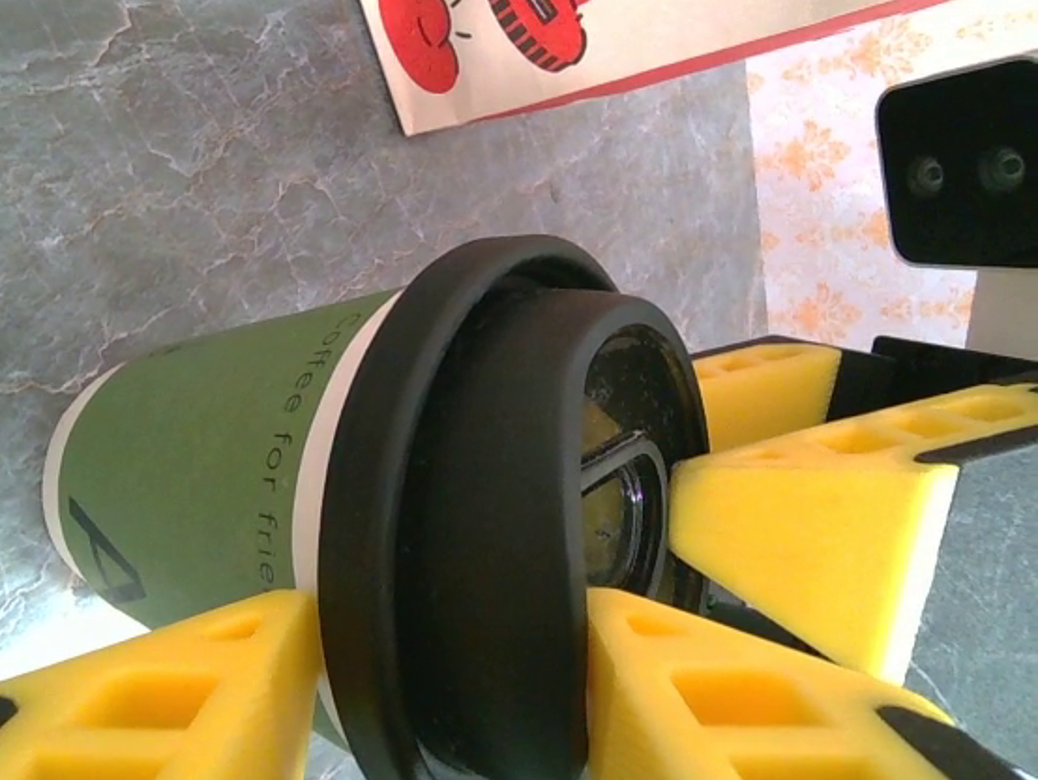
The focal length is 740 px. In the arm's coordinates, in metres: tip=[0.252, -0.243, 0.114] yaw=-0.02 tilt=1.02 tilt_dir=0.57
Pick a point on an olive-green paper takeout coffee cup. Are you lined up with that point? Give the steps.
Olive-green paper takeout coffee cup: at (205, 464)
Spot straight below the gripper: (89, 538)
Error right in the image ~ -0.008 m (measured parallel to the ground, though from here the point appears right of the landing spot)
Error up in the image ~ 0.019 m
Image right, in the arm's axes = (cos(yaw), sin(yaw)) = (cos(-0.02), sin(-0.02)) = (1.000, -0.020)
Image up, in the arm's axes = (-sin(yaw), cos(yaw)) = (0.020, 1.000)
Move = error right * image right + error up * image up = -0.008 * (1.000, -0.020) + 0.019 * (0.020, 1.000) = (-0.008, 0.019) m
Target = tip + move = (0.252, -0.243) + (-0.008, 0.019) = (0.244, -0.224) m
Distance to move = sqrt((-0.008)**2 + 0.019**2) = 0.021 m
Lined up (within 0.02 m)? 0.021 >= 0.02, so no
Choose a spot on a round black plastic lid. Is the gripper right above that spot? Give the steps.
Round black plastic lid: at (458, 520)
Spot straight below the gripper: (89, 538)
Error right in the image ~ -0.006 m (measured parallel to the ground, though from here the point appears right of the landing spot)
Error up in the image ~ 0.015 m
Image right, in the arm's axes = (cos(yaw), sin(yaw)) = (cos(-0.02), sin(-0.02)) = (1.000, -0.020)
Image up, in the arm's axes = (-sin(yaw), cos(yaw)) = (0.020, 1.000)
Move = error right * image right + error up * image up = -0.006 * (1.000, -0.020) + 0.015 * (0.020, 1.000) = (-0.006, 0.015) m
Target = tip + move = (0.252, -0.243) + (-0.006, 0.015) = (0.246, -0.228) m
Distance to move = sqrt((-0.006)**2 + 0.015**2) = 0.016 m
Lined up (within 0.02 m)? 0.016 < 0.02, so yes
